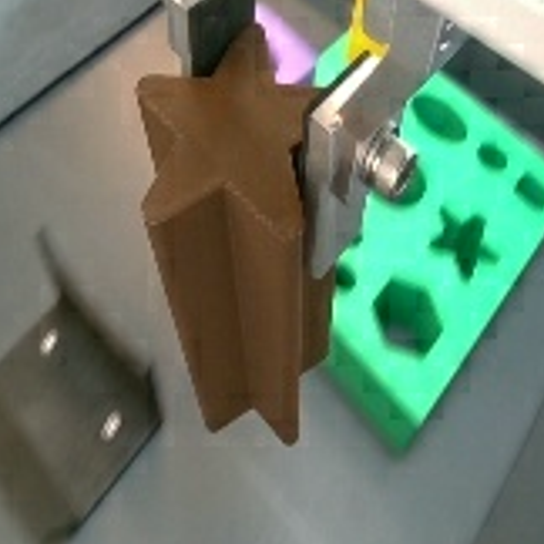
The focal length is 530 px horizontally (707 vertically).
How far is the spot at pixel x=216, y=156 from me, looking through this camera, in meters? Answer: 0.119 m.
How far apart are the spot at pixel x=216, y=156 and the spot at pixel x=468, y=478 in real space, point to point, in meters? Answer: 0.344 m.
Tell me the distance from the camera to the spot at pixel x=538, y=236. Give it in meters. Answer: 0.431 m.
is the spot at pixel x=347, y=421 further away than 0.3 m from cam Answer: Yes.
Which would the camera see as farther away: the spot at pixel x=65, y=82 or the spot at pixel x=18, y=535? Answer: The spot at pixel x=65, y=82.
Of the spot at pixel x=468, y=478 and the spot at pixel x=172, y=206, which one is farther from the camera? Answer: The spot at pixel x=468, y=478.
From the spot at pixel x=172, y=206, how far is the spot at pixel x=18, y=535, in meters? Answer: 0.322 m.
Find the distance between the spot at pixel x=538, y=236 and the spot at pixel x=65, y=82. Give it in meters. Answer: 0.461 m.
